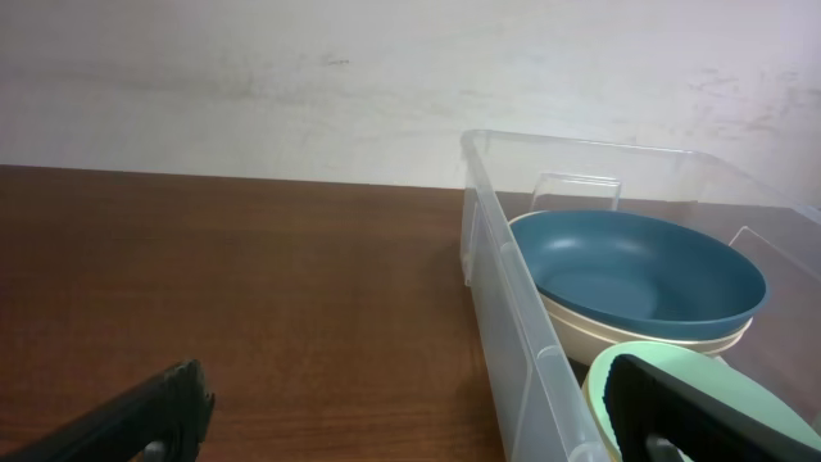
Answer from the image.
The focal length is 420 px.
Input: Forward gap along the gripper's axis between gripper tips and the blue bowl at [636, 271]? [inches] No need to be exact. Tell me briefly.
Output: About 11 inches, forward only.
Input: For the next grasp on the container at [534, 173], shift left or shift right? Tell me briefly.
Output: For the container at [534, 173], it's right.
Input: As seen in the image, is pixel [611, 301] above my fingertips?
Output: Yes.
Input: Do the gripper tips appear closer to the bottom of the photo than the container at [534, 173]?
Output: Yes.
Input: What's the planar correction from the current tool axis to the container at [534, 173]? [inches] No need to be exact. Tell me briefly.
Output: Move 5 inches to the right and 3 inches down.
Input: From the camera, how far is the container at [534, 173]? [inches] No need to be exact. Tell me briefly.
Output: Roughly 18 inches.
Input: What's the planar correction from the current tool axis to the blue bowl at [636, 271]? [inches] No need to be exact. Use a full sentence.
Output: It's 9 inches to the right and 6 inches down in the gripper's frame.
